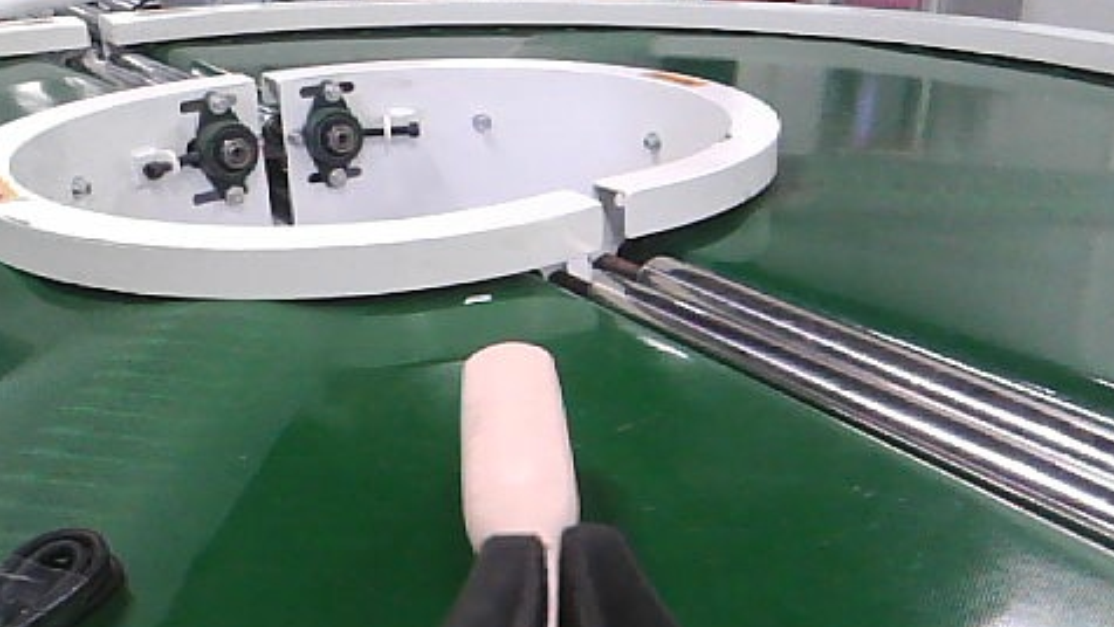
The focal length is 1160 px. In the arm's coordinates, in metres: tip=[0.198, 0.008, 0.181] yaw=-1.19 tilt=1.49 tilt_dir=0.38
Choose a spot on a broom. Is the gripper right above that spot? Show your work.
Broom: at (513, 445)
Going straight down, the gripper lands: below the image
Offset right in the image: about -0.008 m
Offset up in the image: about 0.248 m
Image right, in the arm's axes = (cos(yaw), sin(yaw)) = (cos(-1.19), sin(-1.19)) = (0.372, -0.928)
Image up, in the arm's axes = (-sin(yaw), cos(yaw)) = (0.928, 0.372)
Move = offset right * image right + offset up * image up = -0.008 * (0.372, -0.928) + 0.248 * (0.928, 0.372) = (0.227, 0.100) m
Goal = tip + move = (0.198, 0.008) + (0.227, 0.100) = (0.425, 0.108) m
Length of the move = sqrt(0.227^2 + 0.100^2) = 0.248 m
Lined up (within 0.02 m)? 0.248 >= 0.02, so no
